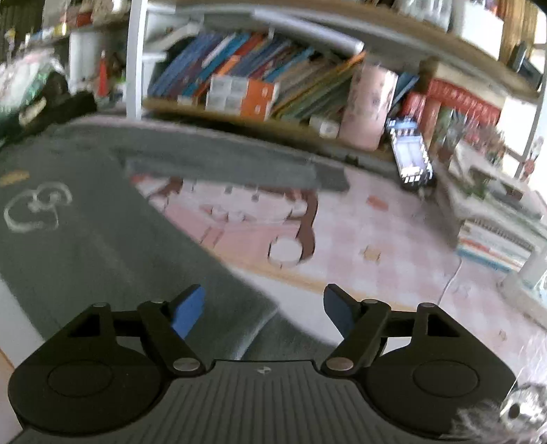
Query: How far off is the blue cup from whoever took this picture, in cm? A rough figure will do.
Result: Blue cup not found
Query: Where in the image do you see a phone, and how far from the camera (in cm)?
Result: [409, 159], 45 centimetres
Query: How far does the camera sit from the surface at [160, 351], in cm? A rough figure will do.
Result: Approx. 6 centimetres
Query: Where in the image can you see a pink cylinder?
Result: [370, 109]
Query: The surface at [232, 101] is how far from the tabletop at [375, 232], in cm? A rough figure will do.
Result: Approx. 40 centimetres
